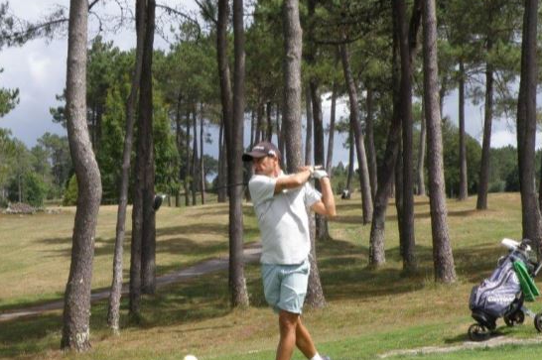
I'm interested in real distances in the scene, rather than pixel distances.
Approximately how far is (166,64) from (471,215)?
29.0m

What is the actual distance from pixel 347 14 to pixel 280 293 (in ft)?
77.5

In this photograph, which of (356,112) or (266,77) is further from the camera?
(266,77)

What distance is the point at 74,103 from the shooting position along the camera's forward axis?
686 inches

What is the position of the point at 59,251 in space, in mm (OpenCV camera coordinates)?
(-10112, 3411, 43431)

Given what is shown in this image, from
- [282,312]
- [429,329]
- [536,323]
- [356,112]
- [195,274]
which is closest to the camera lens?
[282,312]

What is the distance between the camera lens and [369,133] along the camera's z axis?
49.3 meters

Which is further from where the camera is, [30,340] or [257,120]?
[257,120]

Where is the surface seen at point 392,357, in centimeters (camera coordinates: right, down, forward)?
(152, 222, 1131)

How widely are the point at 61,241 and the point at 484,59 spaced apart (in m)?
23.3

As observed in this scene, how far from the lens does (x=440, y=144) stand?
69.0ft

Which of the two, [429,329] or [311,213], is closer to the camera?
[429,329]

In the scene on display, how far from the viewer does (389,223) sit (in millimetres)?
43279

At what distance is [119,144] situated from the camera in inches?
2606

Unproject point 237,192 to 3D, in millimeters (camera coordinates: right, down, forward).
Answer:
(-806, 313, 22066)

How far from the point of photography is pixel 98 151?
7590 centimetres

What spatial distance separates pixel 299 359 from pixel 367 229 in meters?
28.5

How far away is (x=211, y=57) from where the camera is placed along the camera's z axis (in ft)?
177

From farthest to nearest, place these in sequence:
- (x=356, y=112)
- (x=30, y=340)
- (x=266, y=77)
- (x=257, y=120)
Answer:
(x=257, y=120)
(x=266, y=77)
(x=356, y=112)
(x=30, y=340)

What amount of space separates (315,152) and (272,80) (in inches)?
515

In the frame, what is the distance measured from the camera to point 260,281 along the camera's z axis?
2774 centimetres

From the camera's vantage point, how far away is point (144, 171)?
2376 centimetres

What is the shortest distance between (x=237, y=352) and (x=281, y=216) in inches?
344
